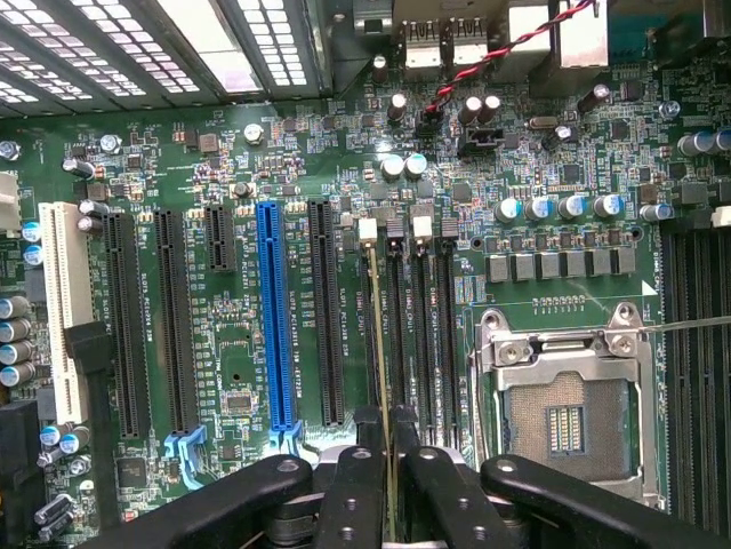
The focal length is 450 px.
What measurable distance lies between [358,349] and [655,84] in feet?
0.543

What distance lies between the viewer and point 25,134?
0.603ft

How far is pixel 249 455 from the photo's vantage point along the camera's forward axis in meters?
0.189

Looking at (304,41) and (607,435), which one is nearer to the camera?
(304,41)

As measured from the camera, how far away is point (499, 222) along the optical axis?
18.6 cm

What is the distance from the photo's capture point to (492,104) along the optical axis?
172mm

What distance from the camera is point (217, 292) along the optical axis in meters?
0.186

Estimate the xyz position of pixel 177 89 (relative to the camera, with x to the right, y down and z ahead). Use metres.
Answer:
(-0.071, -0.072, 0.169)

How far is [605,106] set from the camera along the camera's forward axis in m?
0.185

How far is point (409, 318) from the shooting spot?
18.5cm

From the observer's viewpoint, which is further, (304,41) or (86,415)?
(86,415)

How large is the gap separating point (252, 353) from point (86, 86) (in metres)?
0.117

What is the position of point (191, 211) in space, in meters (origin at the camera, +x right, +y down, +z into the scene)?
(-0.071, -0.028, 0.185)

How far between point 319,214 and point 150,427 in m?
0.114

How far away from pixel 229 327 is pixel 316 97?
0.102m

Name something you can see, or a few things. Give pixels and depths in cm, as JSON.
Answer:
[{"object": "motherboard", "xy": [229, 172], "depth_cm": 18.5}, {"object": "ram", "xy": [379, 361], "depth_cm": 16.9}]

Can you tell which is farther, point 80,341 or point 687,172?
point 687,172

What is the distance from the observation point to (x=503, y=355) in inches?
7.16
